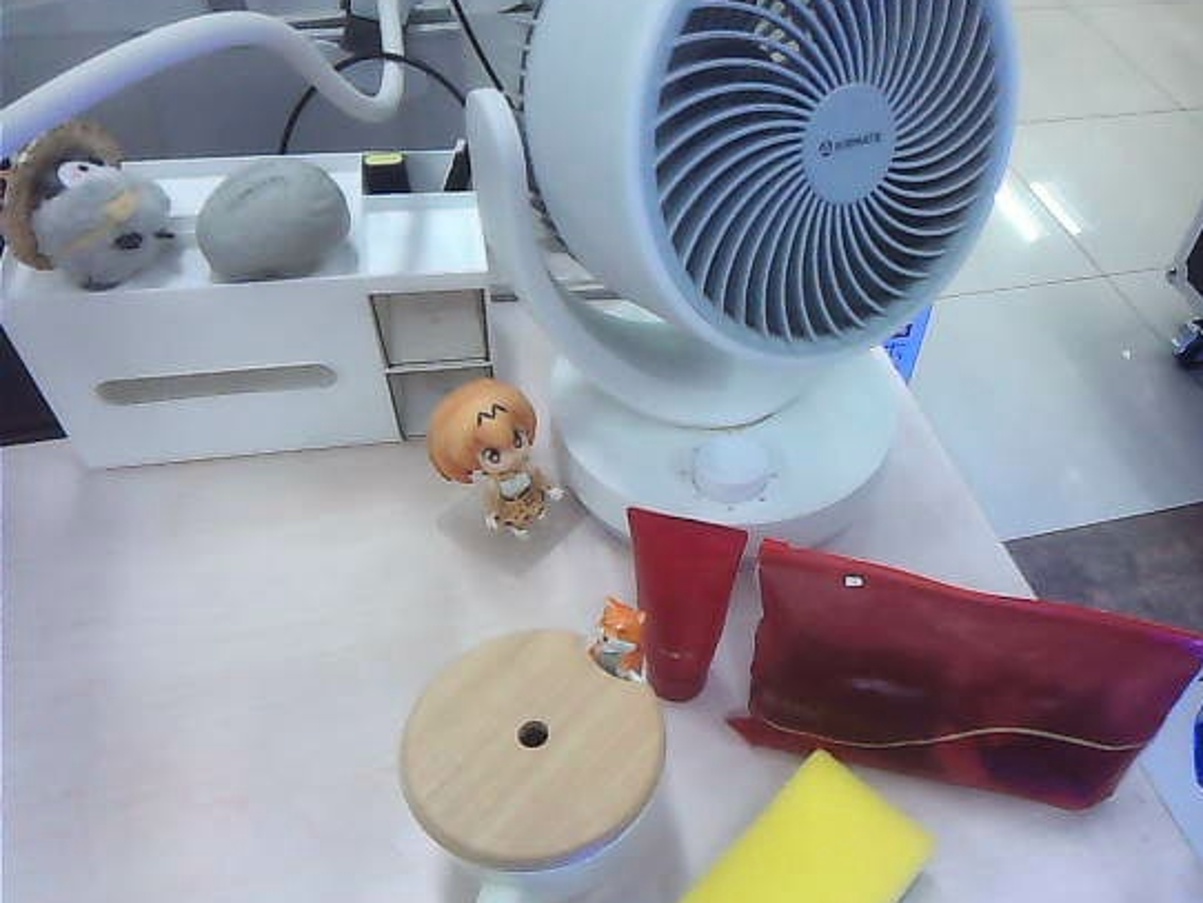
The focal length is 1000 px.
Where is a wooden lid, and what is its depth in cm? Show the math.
Location: (529, 753)
Opposite edges: (440, 843), (607, 675)
Apparent span = √((607 - 440)² + (843 - 675)²) = 237 px
Actual span ≈ 9.2 cm
Depth = focal length · actual span / apparent span = 1000 · 9.2 / 237 = 38.8 cm
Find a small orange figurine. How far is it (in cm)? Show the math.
Location: (484, 420)
Opposite edges: (447, 395), (547, 505)
Apparent span = √((547 - 447)² + (505 - 395)²) = 149 px
Actual span ≈ 8.2 cm
Depth = focal length · actual span / apparent span = 1000 · 8.2 / 149 = 55.0 cm
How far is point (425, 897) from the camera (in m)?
0.440
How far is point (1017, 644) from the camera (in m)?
0.453
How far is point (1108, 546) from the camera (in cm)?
163.9
